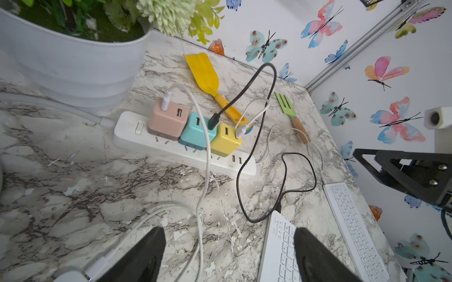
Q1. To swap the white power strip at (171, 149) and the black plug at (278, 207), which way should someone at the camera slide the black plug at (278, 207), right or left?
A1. Left

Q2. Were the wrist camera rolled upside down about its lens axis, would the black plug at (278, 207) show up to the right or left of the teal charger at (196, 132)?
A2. Left

